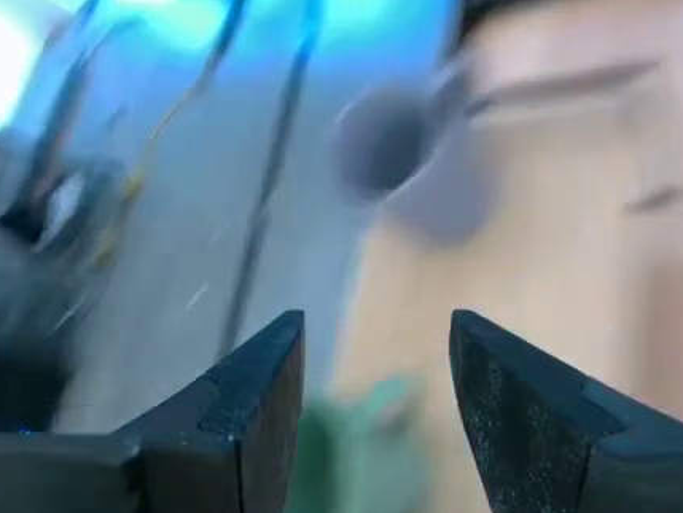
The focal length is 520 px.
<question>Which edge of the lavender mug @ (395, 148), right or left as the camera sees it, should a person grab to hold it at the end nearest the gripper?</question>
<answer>left</answer>
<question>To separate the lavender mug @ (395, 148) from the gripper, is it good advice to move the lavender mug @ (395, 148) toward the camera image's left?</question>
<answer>no</answer>
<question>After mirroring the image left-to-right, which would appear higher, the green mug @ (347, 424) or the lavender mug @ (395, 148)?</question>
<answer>the lavender mug</answer>
